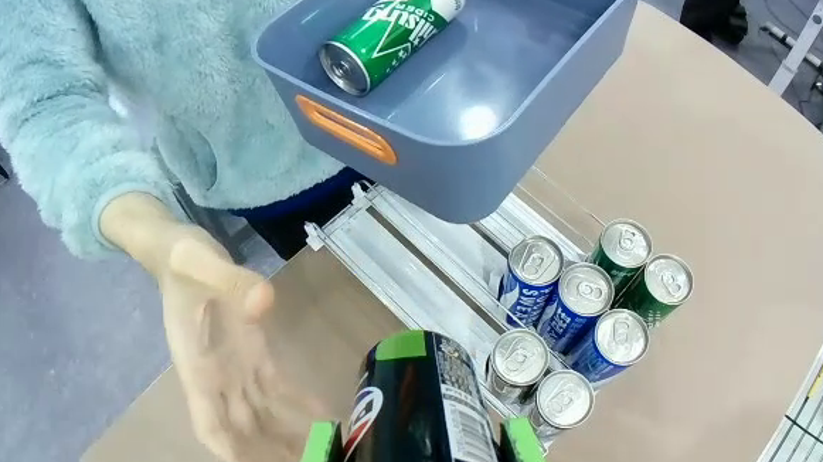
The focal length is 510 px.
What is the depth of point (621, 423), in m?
0.54
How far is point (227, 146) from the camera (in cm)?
54.8
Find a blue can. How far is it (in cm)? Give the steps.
Position in the image: (584, 295)
Edges: (557, 291), (593, 323)
Apparent size = √((593 − 557)² + (323 − 291)²) = 48 px
Real size ≈ 4.4 cm
Depth = focal length × real size / apparent size = 510 × 4.4 / 48 = 46.8 cm
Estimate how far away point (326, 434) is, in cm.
13.6
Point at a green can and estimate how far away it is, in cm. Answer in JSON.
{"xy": [404, 19], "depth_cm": 35.6}
